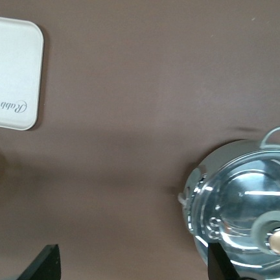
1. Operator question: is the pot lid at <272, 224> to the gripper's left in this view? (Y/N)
N
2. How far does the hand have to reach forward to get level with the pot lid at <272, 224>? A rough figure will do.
18 centimeters
